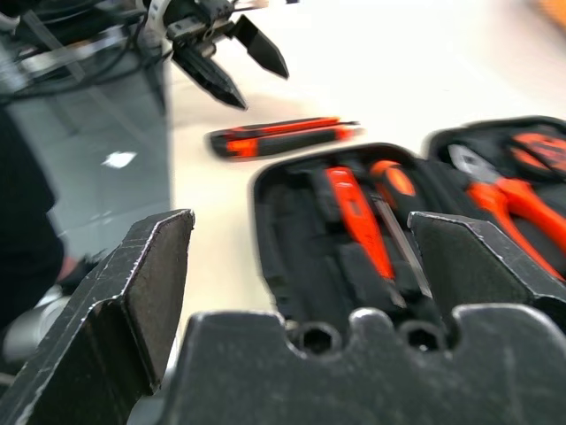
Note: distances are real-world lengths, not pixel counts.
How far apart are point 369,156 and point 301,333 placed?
0.855ft

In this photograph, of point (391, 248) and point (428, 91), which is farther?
point (428, 91)

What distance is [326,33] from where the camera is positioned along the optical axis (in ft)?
1.68

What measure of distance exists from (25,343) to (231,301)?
0.960 feet

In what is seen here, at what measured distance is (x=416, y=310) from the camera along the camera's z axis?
20.8 cm

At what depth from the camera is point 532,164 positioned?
0.880 feet

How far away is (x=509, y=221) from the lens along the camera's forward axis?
24.1 centimetres

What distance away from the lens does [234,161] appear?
0.33m

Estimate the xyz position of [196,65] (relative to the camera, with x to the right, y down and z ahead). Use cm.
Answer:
(-7.7, -13.5, 32.8)

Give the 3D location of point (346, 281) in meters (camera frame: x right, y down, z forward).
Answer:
(0.043, 0.046, 0.225)

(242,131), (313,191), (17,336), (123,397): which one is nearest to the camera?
(123,397)

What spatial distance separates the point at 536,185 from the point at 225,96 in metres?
0.28

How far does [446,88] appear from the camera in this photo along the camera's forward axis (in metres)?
0.39

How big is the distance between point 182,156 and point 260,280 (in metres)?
0.16

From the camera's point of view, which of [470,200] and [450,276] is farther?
[470,200]

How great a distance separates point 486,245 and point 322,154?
225mm

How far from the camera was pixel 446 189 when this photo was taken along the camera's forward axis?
0.26 metres

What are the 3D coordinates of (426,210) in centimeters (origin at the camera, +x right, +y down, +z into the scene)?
(10.5, 0.0, 25.1)

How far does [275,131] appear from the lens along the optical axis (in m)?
0.34

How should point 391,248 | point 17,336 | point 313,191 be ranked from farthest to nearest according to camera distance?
1. point 17,336
2. point 313,191
3. point 391,248

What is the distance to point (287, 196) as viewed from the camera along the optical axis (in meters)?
0.28
